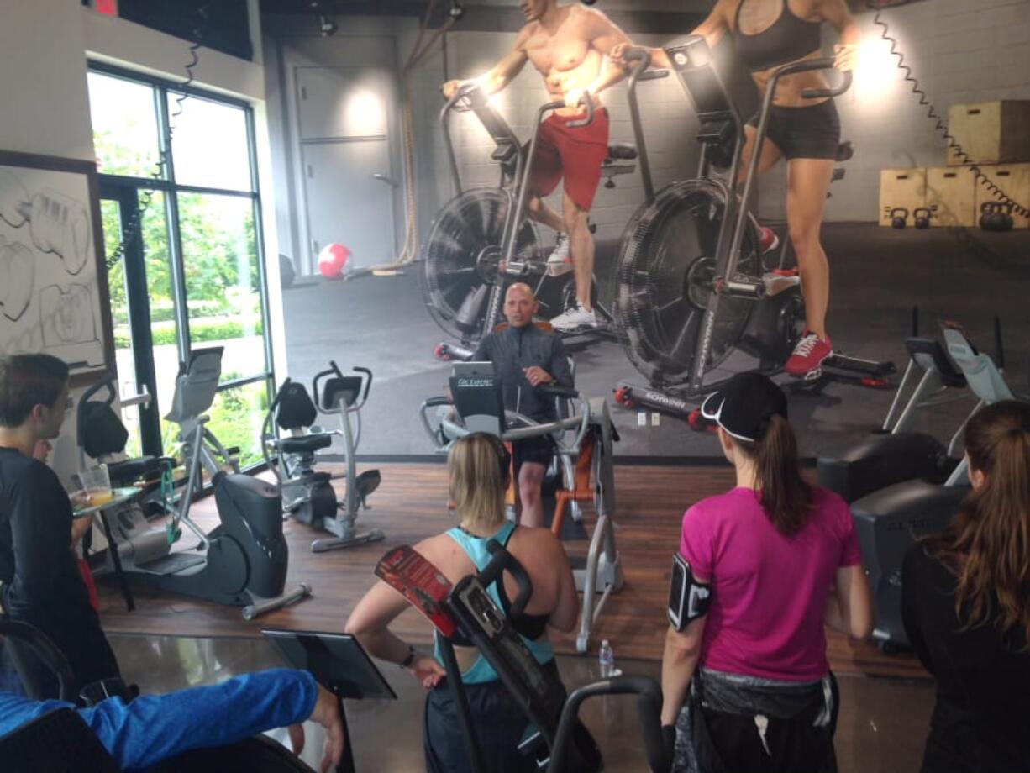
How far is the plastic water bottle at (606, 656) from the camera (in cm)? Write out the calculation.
Edge pixels: (605, 639), (607, 677)
Actual size: about 16.2 cm
Size in pixels = sqrt((607 - 605)^2 + (677 - 639)^2) = 38 px
Focal length: about 900 px
Depth = focal length * actual size / size in pixels = 900 * 16.2 / 38 = 383.7 cm
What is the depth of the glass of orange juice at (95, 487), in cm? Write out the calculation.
Edge pixels: (91, 466), (101, 505)
Actual size: about 17.5 cm
Size in pixels = sqrt((101 - 91)^2 + (505 - 466)^2) = 40 px
Depth = focal length * actual size / size in pixels = 900 * 17.5 / 40 = 393.8 cm
